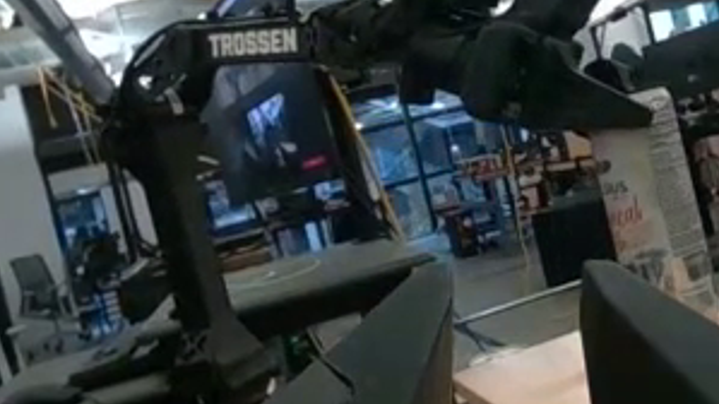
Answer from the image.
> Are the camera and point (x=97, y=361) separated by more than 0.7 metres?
Yes.
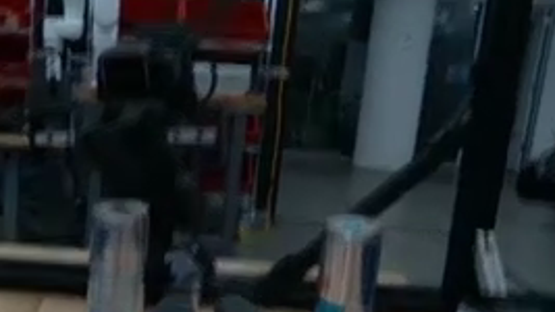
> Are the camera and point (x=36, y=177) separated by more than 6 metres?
No.
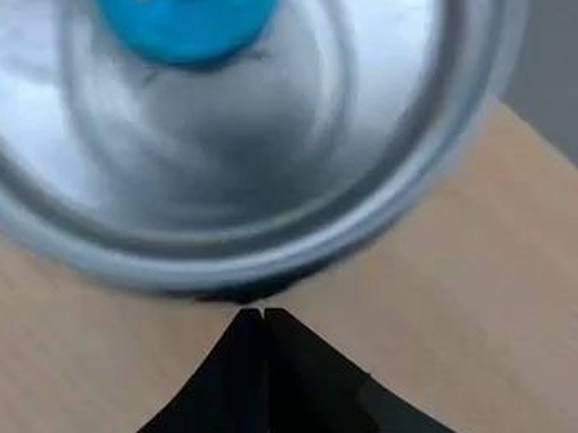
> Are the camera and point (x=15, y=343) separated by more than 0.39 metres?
No.
